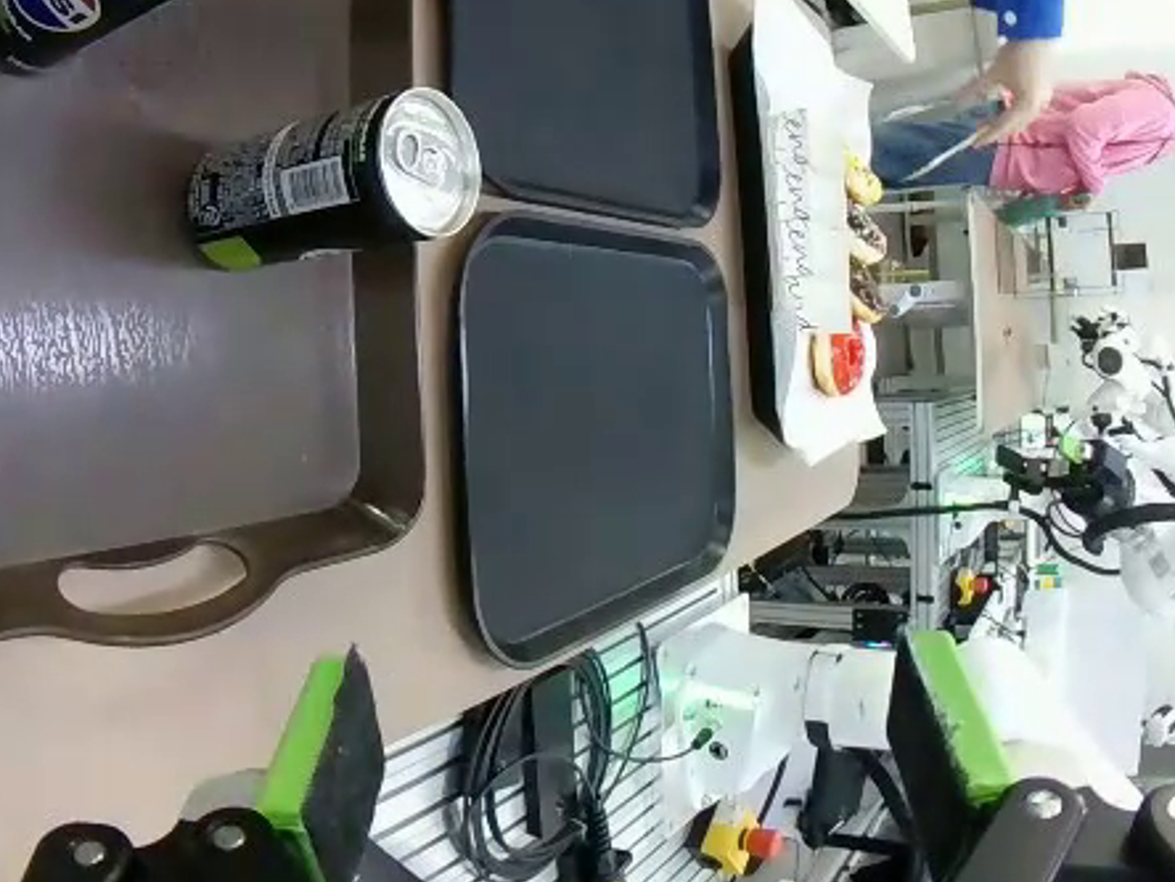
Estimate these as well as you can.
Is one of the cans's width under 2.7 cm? nope
